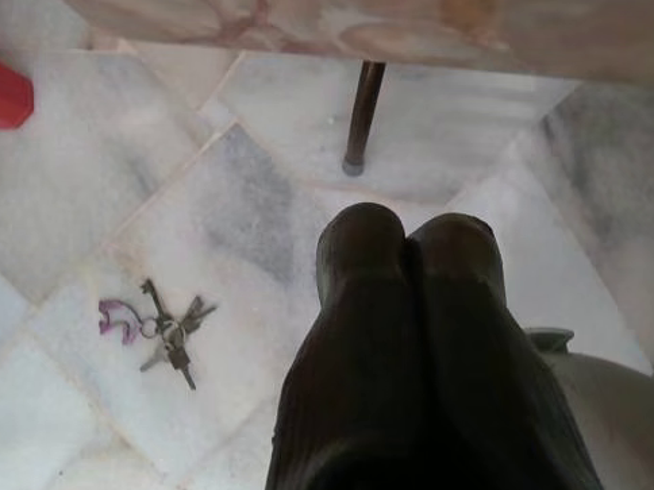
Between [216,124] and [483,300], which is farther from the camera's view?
[216,124]

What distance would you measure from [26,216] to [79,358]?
18.9 cm

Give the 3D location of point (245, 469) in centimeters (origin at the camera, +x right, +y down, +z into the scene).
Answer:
(-9.8, 27.0, 67.4)

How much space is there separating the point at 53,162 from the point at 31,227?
0.086 m

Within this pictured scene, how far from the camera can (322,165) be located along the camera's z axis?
648 millimetres

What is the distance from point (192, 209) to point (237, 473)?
0.323m

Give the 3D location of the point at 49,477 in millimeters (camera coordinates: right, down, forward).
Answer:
(-342, 287, 704)

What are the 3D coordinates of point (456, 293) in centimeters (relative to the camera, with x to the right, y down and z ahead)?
(1.7, 0.6, 7.0)

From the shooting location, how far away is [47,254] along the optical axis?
2.282ft

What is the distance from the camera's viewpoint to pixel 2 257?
0.703 meters

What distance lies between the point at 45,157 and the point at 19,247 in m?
0.118

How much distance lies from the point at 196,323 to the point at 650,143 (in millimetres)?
579

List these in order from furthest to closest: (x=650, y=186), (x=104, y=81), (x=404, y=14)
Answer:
(x=104, y=81) > (x=650, y=186) > (x=404, y=14)

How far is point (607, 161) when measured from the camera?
609 millimetres

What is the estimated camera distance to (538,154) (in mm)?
616

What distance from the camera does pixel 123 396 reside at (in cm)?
68.8

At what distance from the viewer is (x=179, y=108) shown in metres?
0.667

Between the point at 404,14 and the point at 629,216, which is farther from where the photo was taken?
the point at 629,216

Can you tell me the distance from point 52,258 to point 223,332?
235mm

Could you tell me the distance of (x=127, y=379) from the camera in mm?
686

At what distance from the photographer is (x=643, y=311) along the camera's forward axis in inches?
23.99

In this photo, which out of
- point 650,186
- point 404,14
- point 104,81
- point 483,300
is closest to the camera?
point 483,300

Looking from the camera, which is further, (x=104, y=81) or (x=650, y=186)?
(x=104, y=81)
